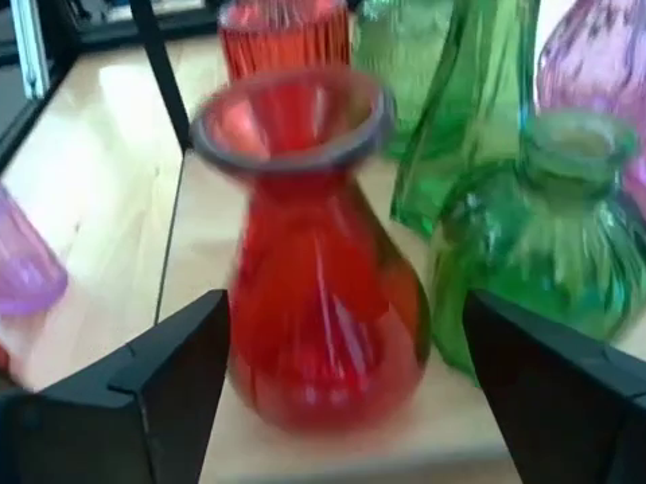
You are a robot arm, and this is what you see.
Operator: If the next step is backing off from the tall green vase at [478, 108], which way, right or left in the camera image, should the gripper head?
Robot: Left
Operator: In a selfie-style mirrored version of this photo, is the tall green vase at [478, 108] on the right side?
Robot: No
